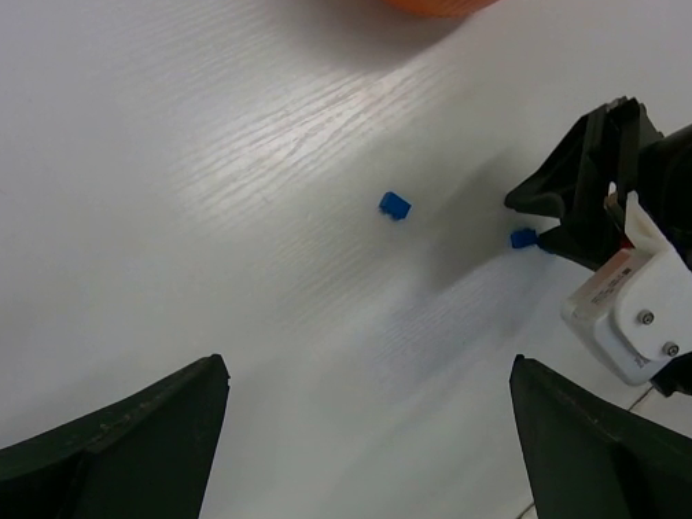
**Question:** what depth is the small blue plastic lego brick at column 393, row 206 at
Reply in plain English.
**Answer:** About 322 mm from the camera.

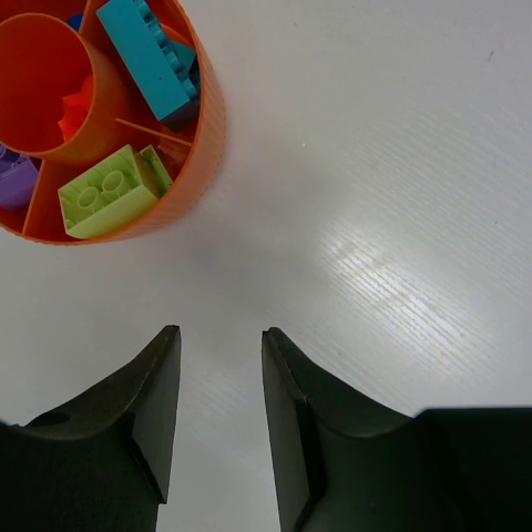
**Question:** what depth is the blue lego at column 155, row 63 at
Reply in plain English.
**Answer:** About 213 mm from the camera.

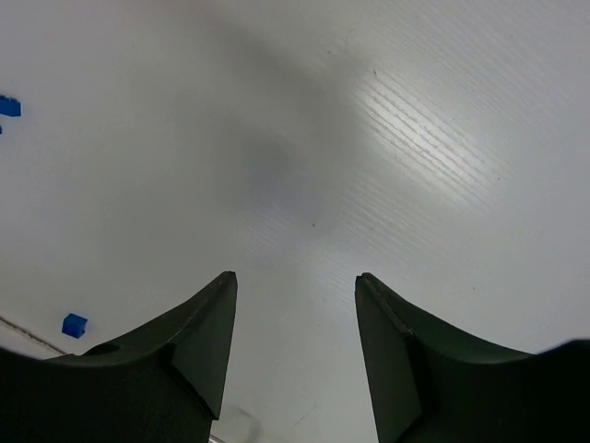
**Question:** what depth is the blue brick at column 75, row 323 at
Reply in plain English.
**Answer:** About 306 mm from the camera.

